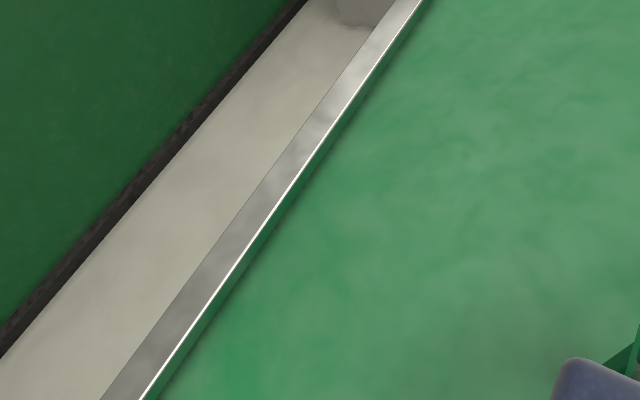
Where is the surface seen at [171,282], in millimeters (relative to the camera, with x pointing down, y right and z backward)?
(320, -576, -1431)

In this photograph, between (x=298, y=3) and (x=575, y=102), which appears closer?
(x=575, y=102)

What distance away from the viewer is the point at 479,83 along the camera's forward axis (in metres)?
0.36

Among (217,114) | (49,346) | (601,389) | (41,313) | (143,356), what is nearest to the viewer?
(601,389)

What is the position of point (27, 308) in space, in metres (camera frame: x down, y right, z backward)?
(0.458, -1.234, -1.557)

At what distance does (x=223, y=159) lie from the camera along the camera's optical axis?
67.84 inches

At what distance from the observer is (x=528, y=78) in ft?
1.12

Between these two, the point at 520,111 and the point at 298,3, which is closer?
the point at 520,111

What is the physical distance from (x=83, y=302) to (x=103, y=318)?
0.530ft

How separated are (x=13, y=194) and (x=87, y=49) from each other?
0.64 meters

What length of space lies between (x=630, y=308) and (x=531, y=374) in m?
0.07

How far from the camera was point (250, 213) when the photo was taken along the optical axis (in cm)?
34.4

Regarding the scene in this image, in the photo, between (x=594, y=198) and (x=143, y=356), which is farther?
(x=143, y=356)

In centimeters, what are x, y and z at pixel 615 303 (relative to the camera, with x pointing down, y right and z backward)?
(6.3, 18.1, -22.6)

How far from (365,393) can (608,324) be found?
0.15m

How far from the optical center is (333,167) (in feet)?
1.19

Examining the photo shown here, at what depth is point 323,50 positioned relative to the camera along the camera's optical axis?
192.1 cm

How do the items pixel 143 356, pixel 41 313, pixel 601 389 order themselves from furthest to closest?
pixel 41 313
pixel 143 356
pixel 601 389

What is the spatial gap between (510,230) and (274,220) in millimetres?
195

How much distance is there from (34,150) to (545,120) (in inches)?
68.75

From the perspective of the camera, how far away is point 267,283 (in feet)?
1.04

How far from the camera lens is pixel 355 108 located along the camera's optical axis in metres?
0.39

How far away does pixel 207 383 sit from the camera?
0.29 m
